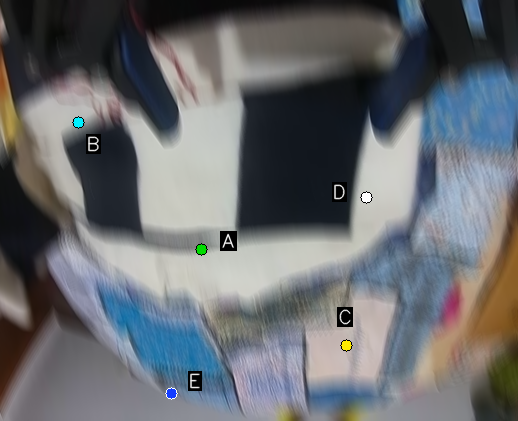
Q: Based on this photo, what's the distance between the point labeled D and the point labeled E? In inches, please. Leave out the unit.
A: 64.0
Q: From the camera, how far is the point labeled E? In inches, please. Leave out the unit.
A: 49.7
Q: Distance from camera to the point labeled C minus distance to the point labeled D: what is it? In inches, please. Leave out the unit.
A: 9.6
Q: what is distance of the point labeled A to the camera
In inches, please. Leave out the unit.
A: 10.6
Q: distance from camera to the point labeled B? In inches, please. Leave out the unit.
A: 8.2
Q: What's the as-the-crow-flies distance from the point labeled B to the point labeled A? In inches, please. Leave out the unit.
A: 7.2
